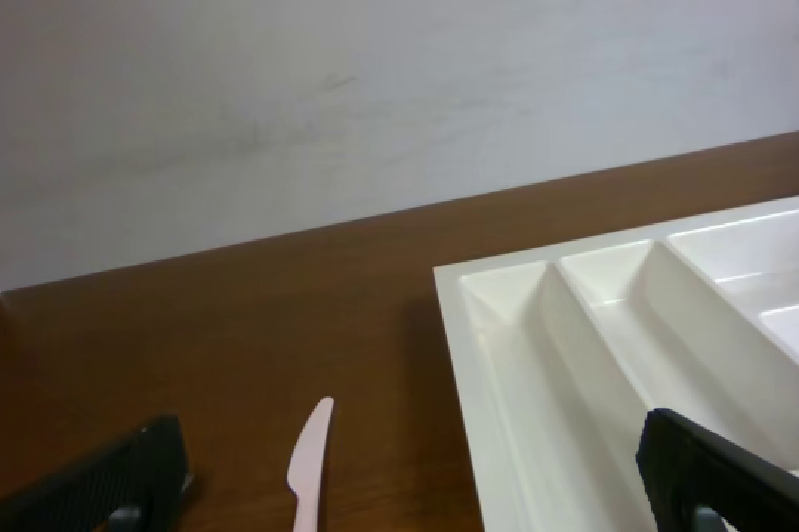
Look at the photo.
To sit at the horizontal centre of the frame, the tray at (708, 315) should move left.
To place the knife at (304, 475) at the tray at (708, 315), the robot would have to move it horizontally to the right in the image.
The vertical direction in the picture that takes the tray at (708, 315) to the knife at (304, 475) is down.
